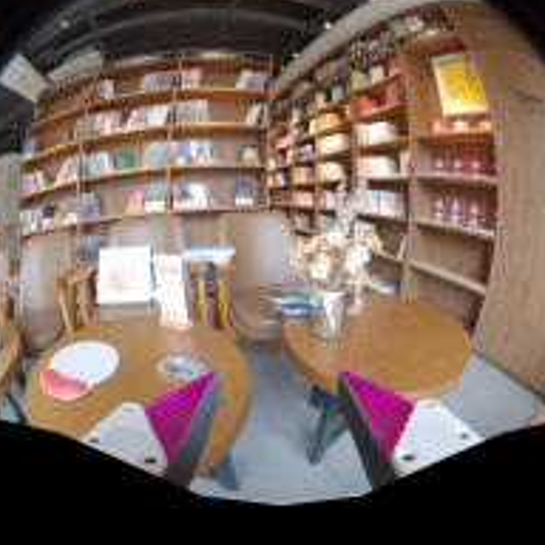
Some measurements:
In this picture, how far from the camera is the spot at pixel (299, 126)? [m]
3.562

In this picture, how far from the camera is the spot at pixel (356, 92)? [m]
2.070

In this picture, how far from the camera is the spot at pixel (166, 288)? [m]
0.675

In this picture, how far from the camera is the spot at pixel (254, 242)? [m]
1.391

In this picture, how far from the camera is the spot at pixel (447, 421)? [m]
0.070

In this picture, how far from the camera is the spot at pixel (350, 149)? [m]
2.448

